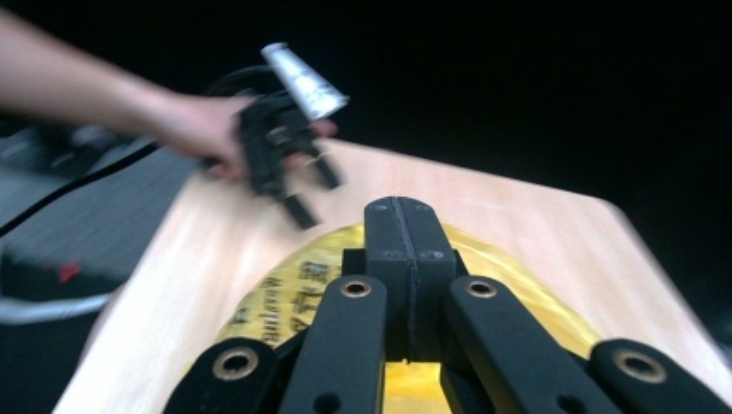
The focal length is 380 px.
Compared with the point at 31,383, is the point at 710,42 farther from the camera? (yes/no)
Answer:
yes
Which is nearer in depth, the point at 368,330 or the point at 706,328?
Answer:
Going with the point at 368,330.
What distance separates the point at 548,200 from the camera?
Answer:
54.6 cm.
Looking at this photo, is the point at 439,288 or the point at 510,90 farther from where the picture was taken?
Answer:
The point at 510,90 is further.
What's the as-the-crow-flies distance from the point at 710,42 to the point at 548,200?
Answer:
Close to 96.7 cm.
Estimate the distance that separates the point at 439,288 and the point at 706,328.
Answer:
Roughly 165.4 cm in a straight line.
